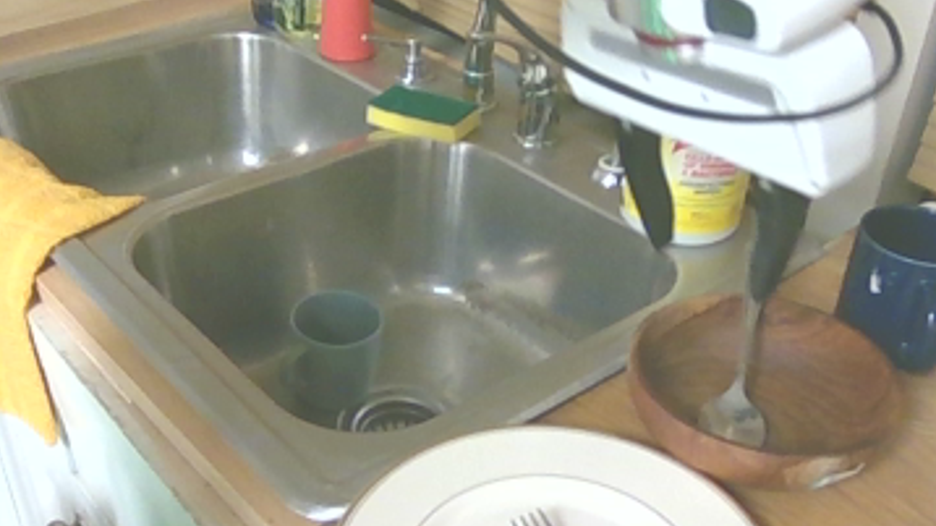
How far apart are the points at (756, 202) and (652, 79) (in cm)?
8.8
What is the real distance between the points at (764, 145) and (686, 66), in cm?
6.2
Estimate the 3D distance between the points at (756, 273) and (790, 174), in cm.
8.6
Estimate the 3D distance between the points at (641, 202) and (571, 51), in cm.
10.4
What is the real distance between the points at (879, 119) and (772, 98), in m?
0.050
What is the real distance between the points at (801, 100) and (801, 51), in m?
0.022
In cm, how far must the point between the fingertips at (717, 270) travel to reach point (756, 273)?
5.1
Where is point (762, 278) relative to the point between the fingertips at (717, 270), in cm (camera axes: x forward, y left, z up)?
-5.2, -0.9, -0.8
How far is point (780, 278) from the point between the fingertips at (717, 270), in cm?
5.3
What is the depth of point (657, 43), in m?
0.527
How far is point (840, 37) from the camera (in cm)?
47.2
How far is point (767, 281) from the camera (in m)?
0.579
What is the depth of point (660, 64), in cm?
55.8
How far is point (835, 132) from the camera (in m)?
0.477
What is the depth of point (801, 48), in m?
0.468
